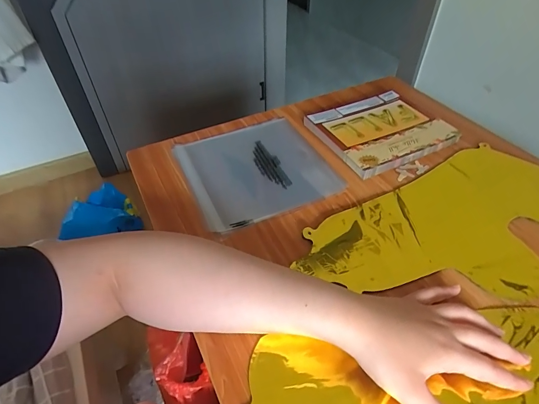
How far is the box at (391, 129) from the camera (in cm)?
55.3
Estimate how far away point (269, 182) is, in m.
0.50
